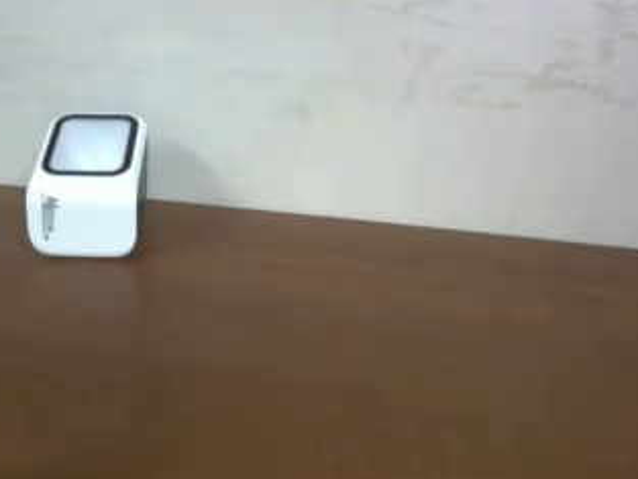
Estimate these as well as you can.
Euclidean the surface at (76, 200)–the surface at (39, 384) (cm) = 18
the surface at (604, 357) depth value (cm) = 47
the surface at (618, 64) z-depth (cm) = 57
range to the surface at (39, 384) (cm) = 37
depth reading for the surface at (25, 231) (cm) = 56
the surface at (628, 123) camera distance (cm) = 59
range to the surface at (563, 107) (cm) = 59
